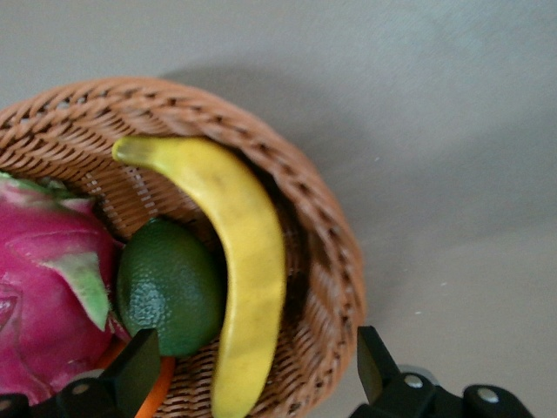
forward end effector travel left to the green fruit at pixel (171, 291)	2.6 centimetres
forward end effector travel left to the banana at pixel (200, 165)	2.9 centimetres
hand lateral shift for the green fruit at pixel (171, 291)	left 5.0 centimetres
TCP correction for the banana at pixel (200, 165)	left 3.2 centimetres / up 8.1 centimetres
